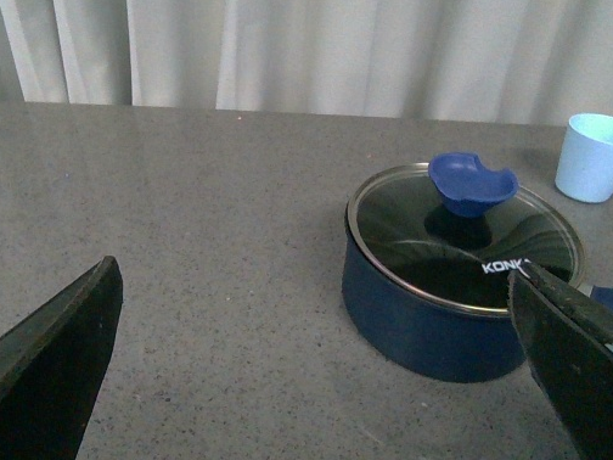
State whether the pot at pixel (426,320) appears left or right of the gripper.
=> right
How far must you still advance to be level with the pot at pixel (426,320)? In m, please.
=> 0.150
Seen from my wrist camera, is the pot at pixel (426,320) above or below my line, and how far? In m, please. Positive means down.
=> +0.173
